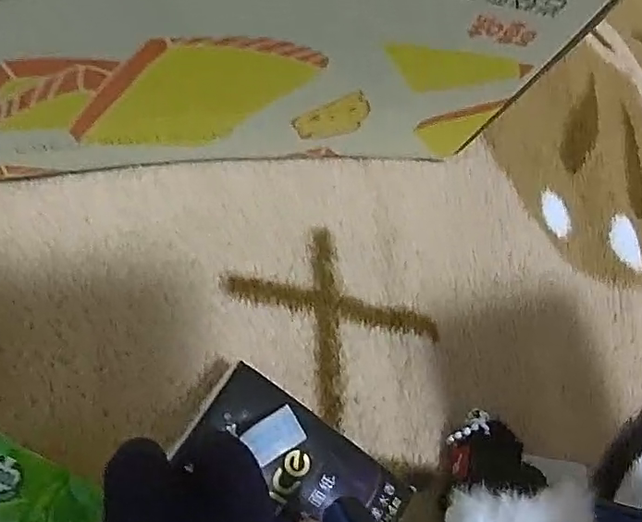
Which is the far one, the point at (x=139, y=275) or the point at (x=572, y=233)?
Seen from the camera, of the point at (x=139, y=275) and the point at (x=572, y=233) the further one is the point at (x=572, y=233).
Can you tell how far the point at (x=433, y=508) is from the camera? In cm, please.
Measured from the camera, the point at (x=433, y=508) is 17.1 cm away.
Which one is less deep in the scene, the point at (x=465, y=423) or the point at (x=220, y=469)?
Of the point at (x=465, y=423) and the point at (x=220, y=469), the camera is closer to the point at (x=220, y=469).
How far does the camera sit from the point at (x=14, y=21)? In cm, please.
From where the picture was taken, the point at (x=14, y=21) is about 10.2 cm away.
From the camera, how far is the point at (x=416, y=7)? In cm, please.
The camera sees the point at (x=416, y=7) at a depth of 13.3 cm.
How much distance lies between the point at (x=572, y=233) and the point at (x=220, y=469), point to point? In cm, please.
From the point at (x=572, y=233) to the point at (x=220, y=469) it is 19.4 cm.
